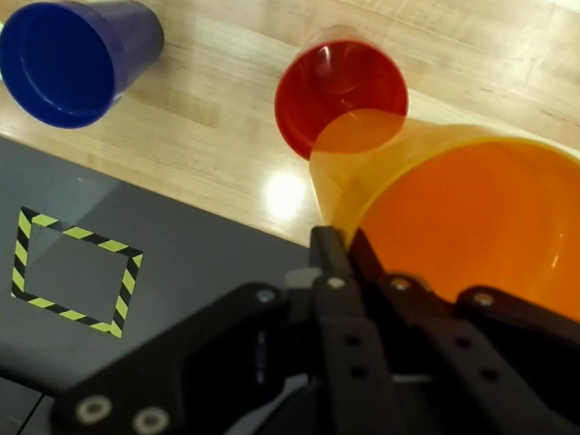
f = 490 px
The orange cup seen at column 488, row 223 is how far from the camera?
approx. 0.216 m
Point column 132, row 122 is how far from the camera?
approx. 0.511 m
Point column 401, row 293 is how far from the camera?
approx. 0.126 m
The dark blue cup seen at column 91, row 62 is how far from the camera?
approx. 0.424 m
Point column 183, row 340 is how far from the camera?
approx. 0.102 m
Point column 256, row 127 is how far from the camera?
approx. 0.503 m
